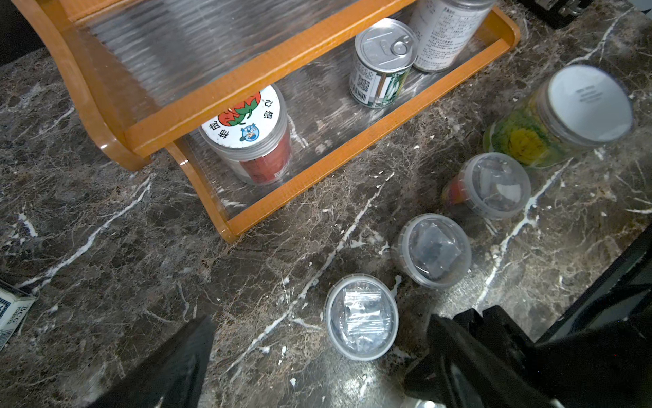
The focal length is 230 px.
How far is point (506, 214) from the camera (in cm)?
23.7
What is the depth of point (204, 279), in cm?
27.4
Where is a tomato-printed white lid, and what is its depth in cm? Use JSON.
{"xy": [247, 141], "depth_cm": 20.4}
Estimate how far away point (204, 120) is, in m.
0.16
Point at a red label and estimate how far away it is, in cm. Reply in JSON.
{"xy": [456, 191], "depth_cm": 26.1}
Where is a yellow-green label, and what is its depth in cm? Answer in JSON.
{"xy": [522, 139], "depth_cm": 26.7}
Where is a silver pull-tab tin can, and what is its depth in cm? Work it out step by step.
Pixel: (382, 63)
Opposite edges: (353, 60), (411, 67)
Size in pixels = √((411 - 353)² + (67 - 60)²) = 58 px
Physical size ≈ 6.6 cm
Depth = focal length × physical size / size in pixels = 230 × 6.6 / 58 = 26.2 cm
